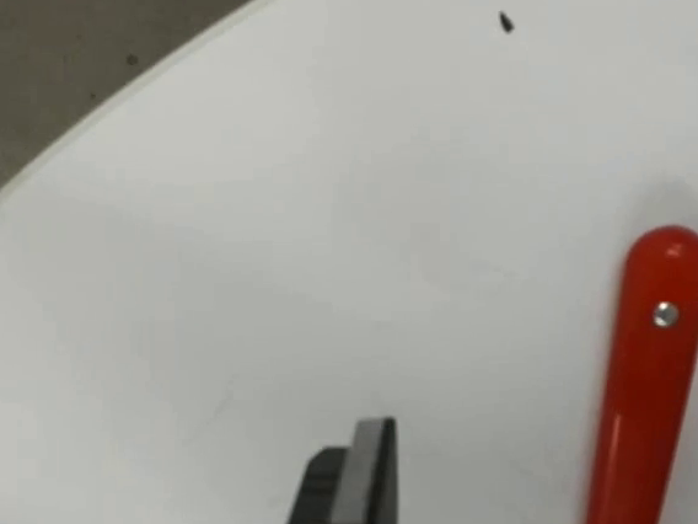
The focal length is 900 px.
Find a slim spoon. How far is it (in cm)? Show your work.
Position in the image: (645, 429)
Endpoints: (596, 439), (675, 453)
Apparent span = √((675 - 596)² + (453 - 439)²) = 80 px
Actual span ≈ 1.6 cm
Distance from the camera = focal length × actual span / apparent span = 900 × 1.6 / 80 = 18.0 cm
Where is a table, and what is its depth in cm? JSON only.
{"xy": [370, 252], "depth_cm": 19.3}
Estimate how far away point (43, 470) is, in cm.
21.4
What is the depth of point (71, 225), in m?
0.20
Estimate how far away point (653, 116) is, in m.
0.18
